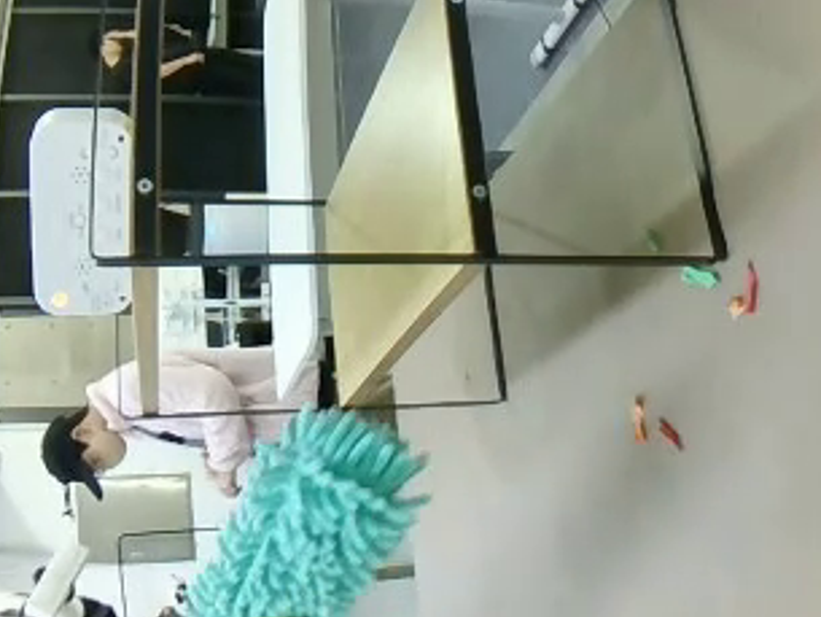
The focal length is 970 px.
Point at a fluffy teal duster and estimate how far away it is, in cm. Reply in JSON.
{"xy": [324, 515], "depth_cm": 56.3}
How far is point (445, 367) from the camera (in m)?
1.090
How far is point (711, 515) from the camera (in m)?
0.597
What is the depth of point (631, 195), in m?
0.689
